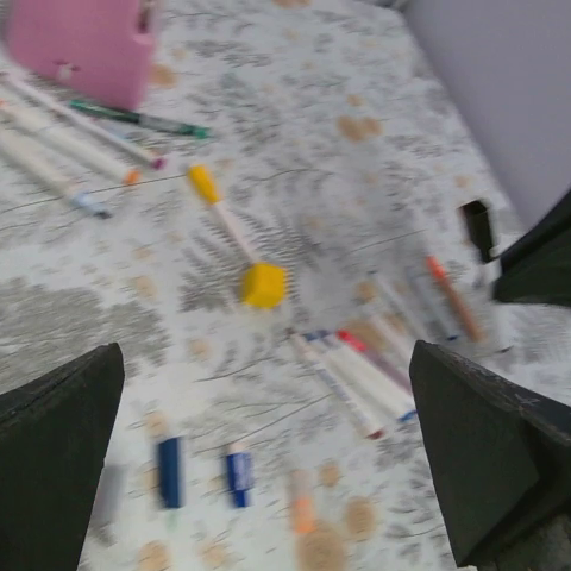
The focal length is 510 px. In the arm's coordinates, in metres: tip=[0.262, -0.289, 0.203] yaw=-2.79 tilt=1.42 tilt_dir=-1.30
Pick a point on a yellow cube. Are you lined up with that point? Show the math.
Yellow cube: at (262, 292)
Spot straight below the gripper: (106, 469)
Gap right in the image ≈ 0.088 m
Gap up in the image ≈ 0.134 m
Image right, in the arm's axes = (cos(yaw), sin(yaw)) = (cos(-2.79), sin(-2.79)) = (-0.939, -0.344)
Image up, in the arm's axes = (-sin(yaw), cos(yaw)) = (0.344, -0.939)
Move = gap right * image right + gap up * image up = 0.088 * (-0.939, -0.344) + 0.134 * (0.344, -0.939) = (-0.037, -0.156) m
Target = tip + move = (0.262, -0.289) + (-0.037, -0.156) = (0.225, -0.445) m
Distance to move = sqrt((-0.037)^2 + (-0.156)^2) = 0.160 m
Lined up (within 0.02 m)? 0.160 >= 0.02, so no
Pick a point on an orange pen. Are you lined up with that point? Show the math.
Orange pen: at (472, 330)
Spot straight below the gripper: (106, 469)
Gap right in the image ≈ 0.348 m
Gap up in the image ≈ 0.173 m
Image right, in the arm's axes = (cos(yaw), sin(yaw)) = (cos(-2.79), sin(-2.79)) = (-0.939, -0.344)
Image up, in the arm's axes = (-sin(yaw), cos(yaw)) = (0.344, -0.939)
Move = gap right * image right + gap up * image up = 0.348 * (-0.939, -0.344) + 0.173 * (0.344, -0.939) = (-0.267, -0.282) m
Target = tip + move = (0.262, -0.289) + (-0.267, -0.282) = (-0.005, -0.571) m
Distance to move = sqrt((-0.267)^2 + (-0.282)^2) = 0.388 m
Lined up (within 0.02 m)? 0.388 >= 0.02, so no
